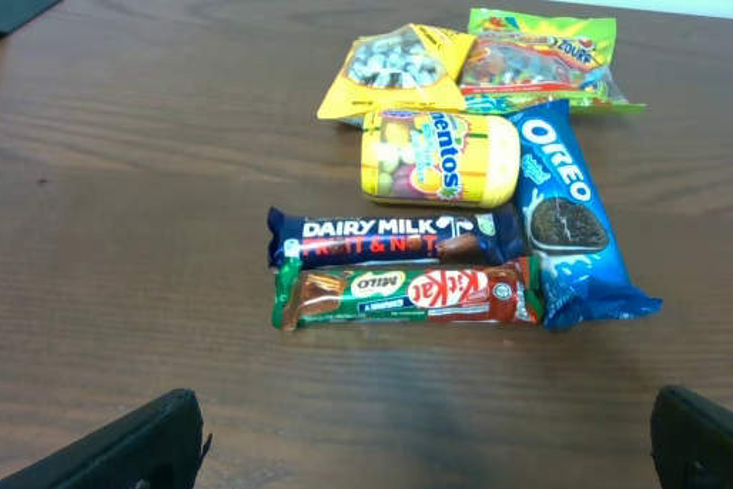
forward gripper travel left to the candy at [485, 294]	13.1 cm
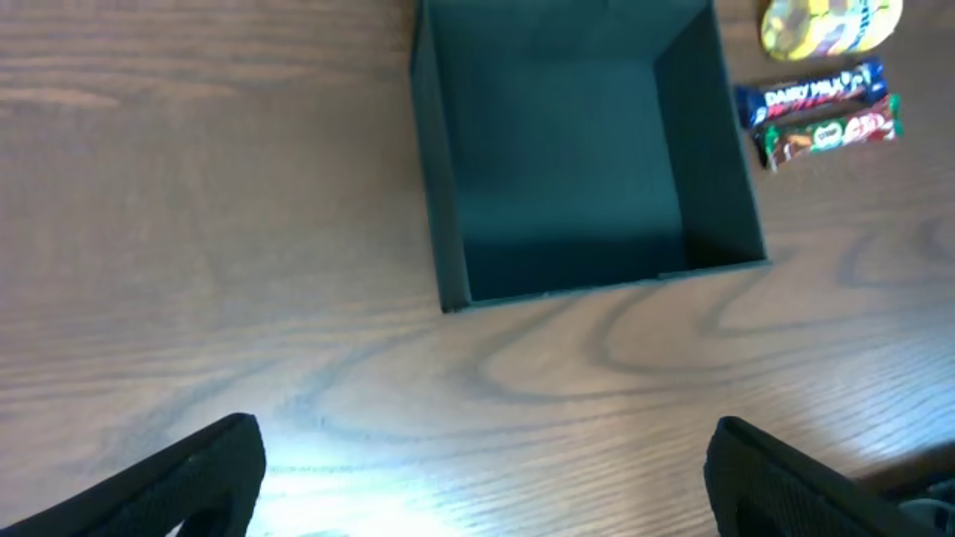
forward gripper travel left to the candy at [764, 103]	33.4 cm
